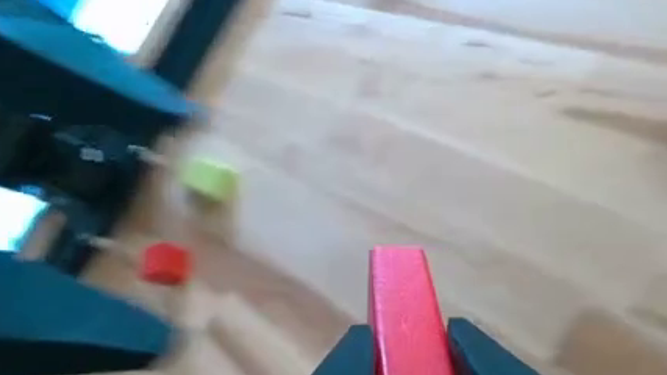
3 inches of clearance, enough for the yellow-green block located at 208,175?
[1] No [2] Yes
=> 2
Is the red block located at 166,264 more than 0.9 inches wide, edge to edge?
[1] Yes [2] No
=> 1
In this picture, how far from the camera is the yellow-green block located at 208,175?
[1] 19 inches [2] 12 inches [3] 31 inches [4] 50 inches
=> 1
